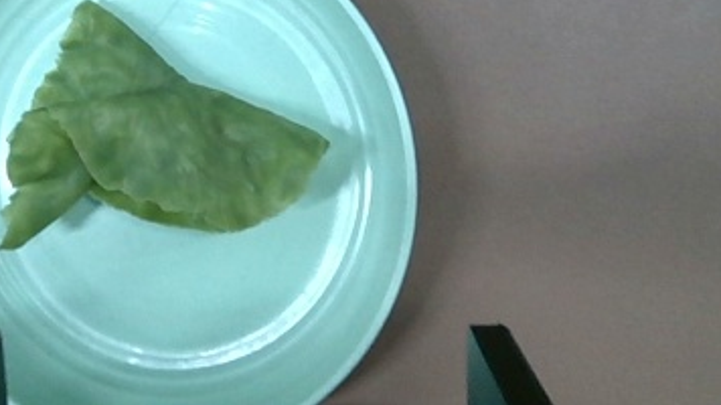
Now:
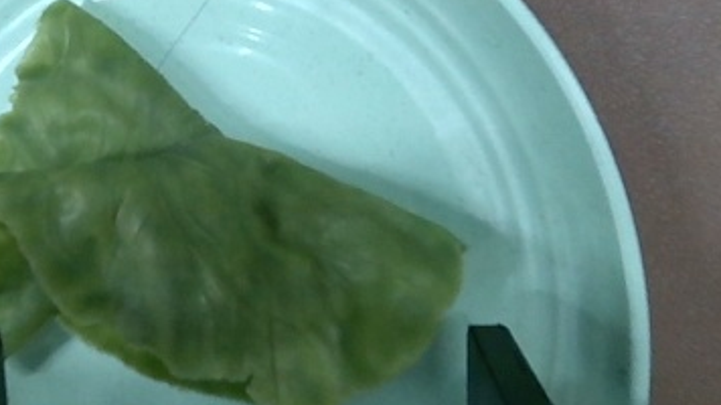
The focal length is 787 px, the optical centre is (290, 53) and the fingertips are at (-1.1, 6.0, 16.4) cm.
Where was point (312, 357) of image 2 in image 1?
[240, 200]
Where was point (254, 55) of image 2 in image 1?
[206, 33]
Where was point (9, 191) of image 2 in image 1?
[67, 111]
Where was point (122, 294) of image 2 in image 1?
[133, 169]
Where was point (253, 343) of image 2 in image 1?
[207, 193]
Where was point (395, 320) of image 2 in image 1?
[286, 180]
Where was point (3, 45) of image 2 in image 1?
[45, 28]
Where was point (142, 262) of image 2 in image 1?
[144, 150]
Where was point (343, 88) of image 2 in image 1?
[259, 52]
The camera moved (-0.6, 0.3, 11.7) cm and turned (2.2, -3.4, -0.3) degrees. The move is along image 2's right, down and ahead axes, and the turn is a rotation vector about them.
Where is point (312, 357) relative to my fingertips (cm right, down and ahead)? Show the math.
Same point in image 1: (240, 200)
Lens distortion: small
Corrected for the turn = (240, 200) rotated by (-2.2, 3.4, 0.3) degrees = (286, 231)
Parallax in y = 231 - 357 = -126 px
Pixels from centre = 231 - 53 = 178 px
Depth = (focal length × move down - pixels from centre × move ahead) / parallax = (787 × 0.3 - 178 × 11.7) / (-126) = (236.1 - 2082.6) / (-126) = -1846.5 / (-126) = 14.7 cm
Right of the camera = (x - centre x) × depth / focal length = (312 - 290) × 14.7 / 787 = 0.4 cm
Down from the camera = (y - centre y) × depth / focal length = (357 - 53) × 14.7 / 787 = 5.7 cm
From the fingertips = (right, down, depth) - fingertips = (0.4, 5.7, 14.7) - (-1.1, 6.0, 16.4) = (1.5, -0.3, -1.7) cm
Between the fingers? yes
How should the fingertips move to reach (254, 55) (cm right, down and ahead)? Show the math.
Same point in image 1: (206, 33)
Lens distortion: small
Corrected for the turn = (206, 33) rotated by (-2.2, 3.4, 0.3) degrees = (253, 63)
Parallax in y = 63 - 55 = 8 px, too small to triangulate
Estimated depth ≈ 17.6 cm
Right of the camera = (x - centre x) × depth / focal length = (254 - 290) × 17.6 / 787 = -0.8 cm
Down from the camera = (y - centre y) × depth / focal length = (55 - 53) × 17.6 / 787 = 0.0 cm
From the fingertips = (right, down, depth) - fingertips = (-0.8, 0.0, 17.6) - (-1.1, 6.0, 16.4) = (0.3, -6.0, 1.2) cm
Between the fingers? no
